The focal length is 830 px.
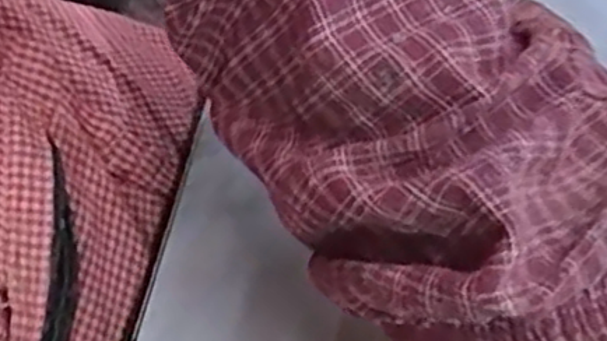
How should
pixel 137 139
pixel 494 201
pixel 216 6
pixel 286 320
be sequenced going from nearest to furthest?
pixel 494 201, pixel 216 6, pixel 286 320, pixel 137 139

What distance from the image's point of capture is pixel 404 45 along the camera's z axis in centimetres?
20.1

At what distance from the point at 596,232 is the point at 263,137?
0.086 meters

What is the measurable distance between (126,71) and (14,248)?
127 millimetres

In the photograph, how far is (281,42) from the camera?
8.62 inches

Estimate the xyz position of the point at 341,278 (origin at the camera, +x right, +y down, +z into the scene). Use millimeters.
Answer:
(9, 26, 210)

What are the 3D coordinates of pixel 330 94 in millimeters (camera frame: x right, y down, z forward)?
(6, -19, 208)

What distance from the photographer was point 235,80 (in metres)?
0.242

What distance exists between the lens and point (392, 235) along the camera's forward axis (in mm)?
208

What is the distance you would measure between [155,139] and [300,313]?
0.110 metres

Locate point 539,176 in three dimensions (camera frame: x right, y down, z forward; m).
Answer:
(0.053, 0.001, 0.201)

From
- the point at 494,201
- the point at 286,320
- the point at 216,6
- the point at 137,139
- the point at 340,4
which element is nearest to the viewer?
the point at 494,201

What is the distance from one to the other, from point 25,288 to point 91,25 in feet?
0.524

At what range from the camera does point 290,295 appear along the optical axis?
31.7 centimetres

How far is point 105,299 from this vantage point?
341 millimetres

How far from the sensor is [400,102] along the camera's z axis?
200mm

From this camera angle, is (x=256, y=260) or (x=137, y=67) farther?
(x=137, y=67)

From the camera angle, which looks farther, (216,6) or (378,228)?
(216,6)

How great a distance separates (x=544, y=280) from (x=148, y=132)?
22.6 cm

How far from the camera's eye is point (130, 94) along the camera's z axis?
0.379m

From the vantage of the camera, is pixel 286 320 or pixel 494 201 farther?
pixel 286 320

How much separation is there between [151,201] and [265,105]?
0.455 feet

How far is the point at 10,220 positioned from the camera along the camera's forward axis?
0.948ft
